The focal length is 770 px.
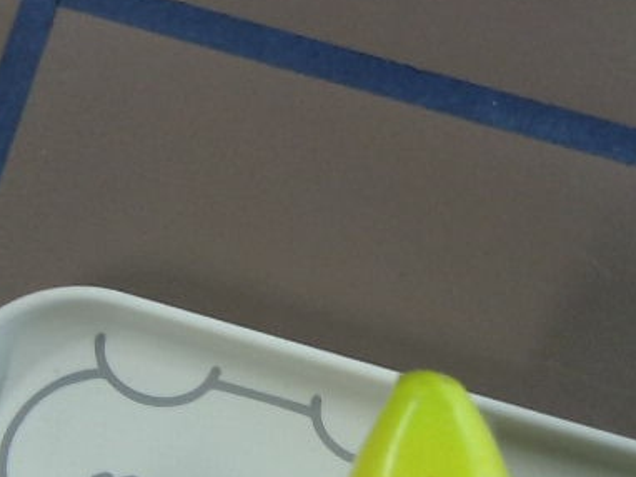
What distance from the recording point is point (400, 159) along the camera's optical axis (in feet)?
0.643

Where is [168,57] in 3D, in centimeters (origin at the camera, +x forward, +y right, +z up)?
(20.1, -3.8, 4.6)

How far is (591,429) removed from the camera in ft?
0.589

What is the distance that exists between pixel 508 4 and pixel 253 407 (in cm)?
12.1

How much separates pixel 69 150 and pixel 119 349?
5.2 centimetres

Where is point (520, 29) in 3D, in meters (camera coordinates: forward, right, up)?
(0.199, 0.052, 0.054)

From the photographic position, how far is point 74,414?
18.9 centimetres

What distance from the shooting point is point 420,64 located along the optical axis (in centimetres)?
19.9

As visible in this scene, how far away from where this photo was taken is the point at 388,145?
0.197 meters

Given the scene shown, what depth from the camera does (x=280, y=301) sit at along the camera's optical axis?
19.3 cm

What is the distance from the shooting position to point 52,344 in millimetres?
190

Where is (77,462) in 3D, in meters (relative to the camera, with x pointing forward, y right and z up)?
(0.187, -0.058, -0.054)

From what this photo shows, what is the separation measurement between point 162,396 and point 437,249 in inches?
3.01

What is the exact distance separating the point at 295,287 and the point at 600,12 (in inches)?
4.16

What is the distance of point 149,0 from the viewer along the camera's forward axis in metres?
0.203

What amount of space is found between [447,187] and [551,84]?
1.50 inches

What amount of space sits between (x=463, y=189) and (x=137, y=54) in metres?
0.090

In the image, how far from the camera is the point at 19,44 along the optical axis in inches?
8.00
